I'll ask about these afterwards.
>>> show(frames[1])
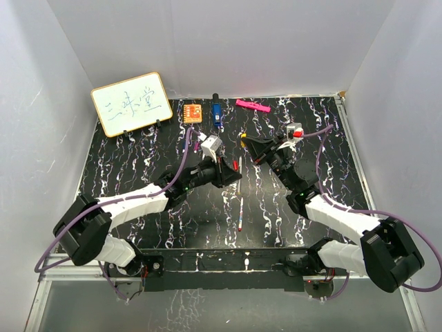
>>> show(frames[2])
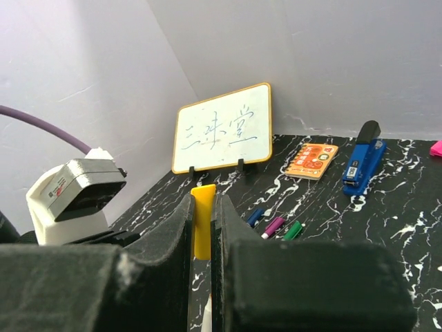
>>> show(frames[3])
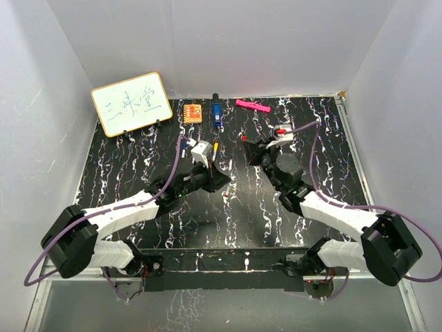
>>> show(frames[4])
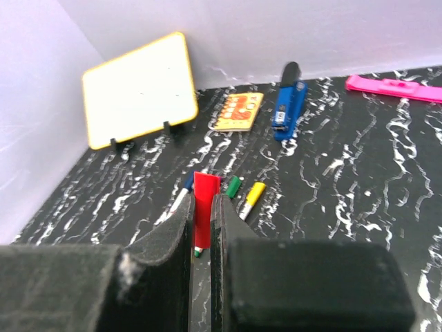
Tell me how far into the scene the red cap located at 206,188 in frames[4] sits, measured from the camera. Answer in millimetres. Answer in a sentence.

The red cap located at 206,188 in frames[4] has a depth from the camera of 145 millimeters.

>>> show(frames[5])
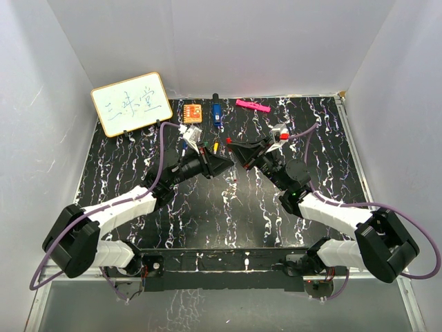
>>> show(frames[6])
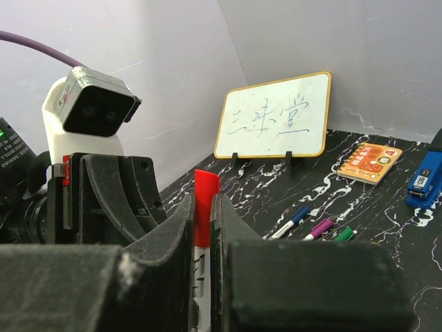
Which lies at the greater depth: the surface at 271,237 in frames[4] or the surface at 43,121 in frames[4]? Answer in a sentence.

Seen from the camera, of the surface at 271,237 in frames[4] and the surface at 43,121 in frames[4] the further one is the surface at 43,121 in frames[4].

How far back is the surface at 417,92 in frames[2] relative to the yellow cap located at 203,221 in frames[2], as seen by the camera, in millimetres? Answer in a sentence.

The depth of the surface at 417,92 in frames[2] exceeds that of the yellow cap located at 203,221 in frames[2] by 334 millimeters.

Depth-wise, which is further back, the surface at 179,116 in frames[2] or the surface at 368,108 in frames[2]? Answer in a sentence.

Between the surface at 179,116 in frames[2] and the surface at 368,108 in frames[2], the object deeper in the scene is the surface at 179,116 in frames[2].

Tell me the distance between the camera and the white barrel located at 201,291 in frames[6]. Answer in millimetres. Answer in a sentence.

The distance between the lens and the white barrel located at 201,291 in frames[6] is 155 millimeters.

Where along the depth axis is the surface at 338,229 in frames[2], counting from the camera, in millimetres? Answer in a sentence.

The z-distance from the camera to the surface at 338,229 in frames[2] is 425 millimeters.

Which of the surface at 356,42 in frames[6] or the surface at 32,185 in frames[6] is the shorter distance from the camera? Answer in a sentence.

Out of the surface at 356,42 in frames[6] and the surface at 32,185 in frames[6], closest to the camera is the surface at 32,185 in frames[6].

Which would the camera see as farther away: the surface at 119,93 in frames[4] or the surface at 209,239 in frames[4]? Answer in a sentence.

As for the surface at 119,93 in frames[4] and the surface at 209,239 in frames[4], the farther away is the surface at 119,93 in frames[4].

